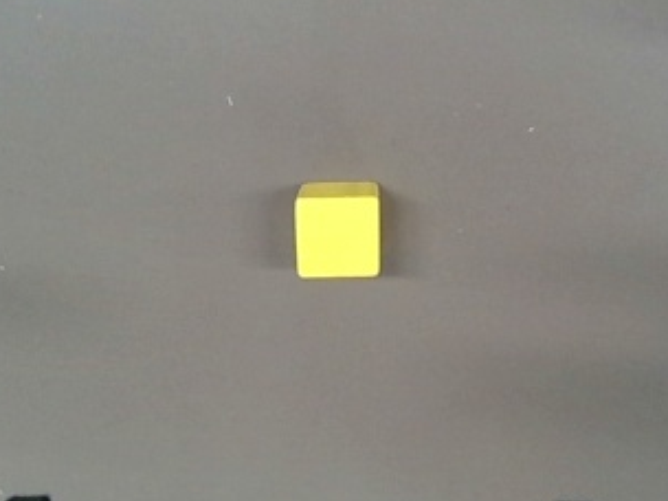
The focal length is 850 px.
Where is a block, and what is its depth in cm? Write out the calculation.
Position in the image: (337, 231)
Endpoints: (337, 183), (337, 277)
Apparent span = 277 − 183 = 94 px
Actual span ≈ 5.8 cm
Depth = focal length × actual span / apparent span = 850 × 5.8 / 94 = 52.4 cm
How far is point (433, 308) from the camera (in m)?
0.569
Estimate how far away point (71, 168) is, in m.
0.556
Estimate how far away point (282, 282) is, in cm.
56.9
